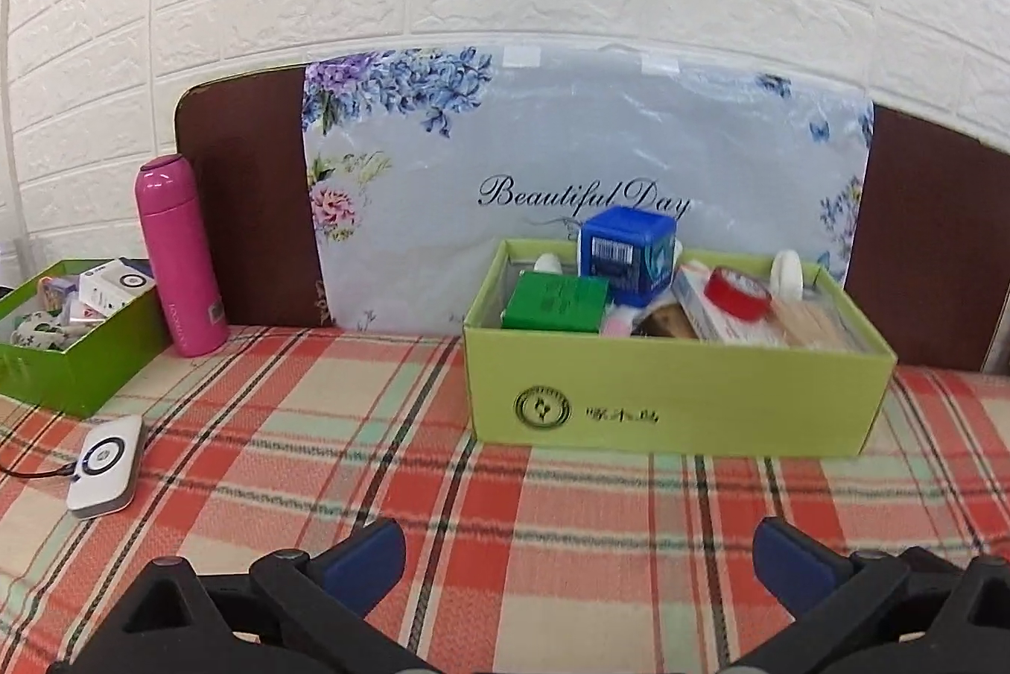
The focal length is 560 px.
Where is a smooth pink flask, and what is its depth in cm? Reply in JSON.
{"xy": [180, 256], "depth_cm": 40.5}
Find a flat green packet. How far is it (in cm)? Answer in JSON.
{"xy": [560, 304], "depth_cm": 35.0}
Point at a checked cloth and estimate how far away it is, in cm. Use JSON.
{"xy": [586, 494], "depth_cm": 33.6}
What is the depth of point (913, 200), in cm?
41.4
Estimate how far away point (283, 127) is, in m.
0.401
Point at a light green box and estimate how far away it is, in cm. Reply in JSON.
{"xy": [683, 397], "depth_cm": 34.2}
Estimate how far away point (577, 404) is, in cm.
34.9
